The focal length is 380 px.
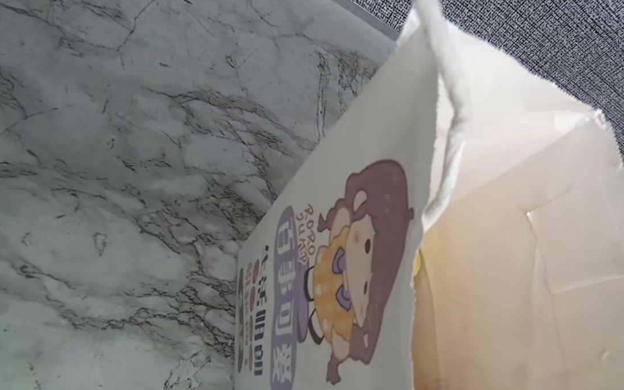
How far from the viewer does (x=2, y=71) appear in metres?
0.338

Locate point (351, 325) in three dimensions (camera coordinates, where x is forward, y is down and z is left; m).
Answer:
(0.116, 0.038, -0.012)

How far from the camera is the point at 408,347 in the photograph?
83 millimetres

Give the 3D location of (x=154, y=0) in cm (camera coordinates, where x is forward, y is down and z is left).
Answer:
(40.3, -15.6, 12.8)

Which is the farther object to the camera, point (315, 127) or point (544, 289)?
point (315, 127)

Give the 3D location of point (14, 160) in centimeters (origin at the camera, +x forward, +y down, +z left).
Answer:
(32.0, -1.8, 18.9)

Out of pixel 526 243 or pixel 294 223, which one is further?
pixel 294 223

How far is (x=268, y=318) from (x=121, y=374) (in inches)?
5.54

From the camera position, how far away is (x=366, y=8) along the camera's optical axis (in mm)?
527

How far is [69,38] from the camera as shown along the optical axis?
36.3cm

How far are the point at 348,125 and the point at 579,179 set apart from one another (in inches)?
3.96

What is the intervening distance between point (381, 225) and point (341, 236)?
0.029 meters

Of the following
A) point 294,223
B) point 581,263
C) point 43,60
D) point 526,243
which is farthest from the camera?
point 43,60

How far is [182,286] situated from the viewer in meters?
0.324

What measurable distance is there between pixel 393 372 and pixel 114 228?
283 millimetres

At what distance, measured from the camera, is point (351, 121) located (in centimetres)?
14.4

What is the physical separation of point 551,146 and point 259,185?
268mm

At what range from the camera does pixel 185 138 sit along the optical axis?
14.43 inches

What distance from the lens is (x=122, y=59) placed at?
0.372 metres

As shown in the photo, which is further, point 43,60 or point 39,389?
point 43,60

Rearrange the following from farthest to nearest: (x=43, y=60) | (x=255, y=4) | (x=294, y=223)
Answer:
(x=255, y=4)
(x=43, y=60)
(x=294, y=223)

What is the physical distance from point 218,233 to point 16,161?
5.09 inches

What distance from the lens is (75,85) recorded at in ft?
1.155
